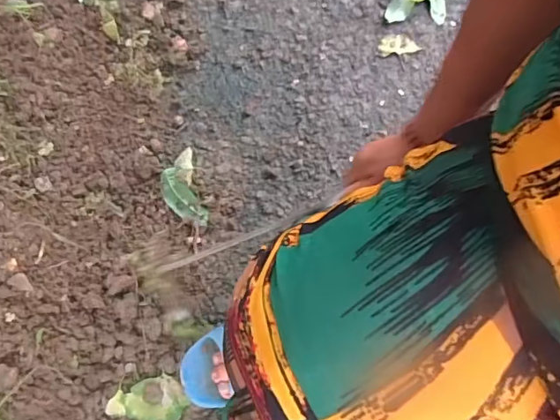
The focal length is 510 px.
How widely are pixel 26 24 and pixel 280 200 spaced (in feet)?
1.315

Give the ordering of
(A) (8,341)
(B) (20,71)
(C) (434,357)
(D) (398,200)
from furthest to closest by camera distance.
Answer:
(B) (20,71), (A) (8,341), (D) (398,200), (C) (434,357)

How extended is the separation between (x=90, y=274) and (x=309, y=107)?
36.8 centimetres

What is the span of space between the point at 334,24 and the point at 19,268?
55.0cm

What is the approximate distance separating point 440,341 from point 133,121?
57.2 centimetres

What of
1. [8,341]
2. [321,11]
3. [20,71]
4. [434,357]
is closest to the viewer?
[434,357]

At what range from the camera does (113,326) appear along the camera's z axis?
559mm

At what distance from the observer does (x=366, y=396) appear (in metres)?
0.169

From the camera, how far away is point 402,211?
0.680ft

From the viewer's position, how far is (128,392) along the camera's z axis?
1.761ft

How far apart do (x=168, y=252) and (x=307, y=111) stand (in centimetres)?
27.5

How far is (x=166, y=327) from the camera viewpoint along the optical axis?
1.878 ft

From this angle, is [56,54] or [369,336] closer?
[369,336]

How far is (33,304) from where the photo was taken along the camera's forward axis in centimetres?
55.1

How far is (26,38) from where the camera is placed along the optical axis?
644mm

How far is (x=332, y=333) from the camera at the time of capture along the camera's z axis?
17.7 centimetres

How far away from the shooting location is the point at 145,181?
0.643 meters

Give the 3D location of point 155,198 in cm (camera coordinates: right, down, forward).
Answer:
(-16.0, -1.3, 63.5)

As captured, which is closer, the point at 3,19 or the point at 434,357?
the point at 434,357

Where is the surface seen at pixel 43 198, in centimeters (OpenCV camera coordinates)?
(-29.0, -1.4, 59.4)

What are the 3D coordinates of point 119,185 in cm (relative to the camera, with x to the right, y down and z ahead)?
(-20.7, -3.0, 63.3)

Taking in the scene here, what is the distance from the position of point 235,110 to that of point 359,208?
1.664 ft

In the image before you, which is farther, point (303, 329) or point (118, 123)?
point (118, 123)
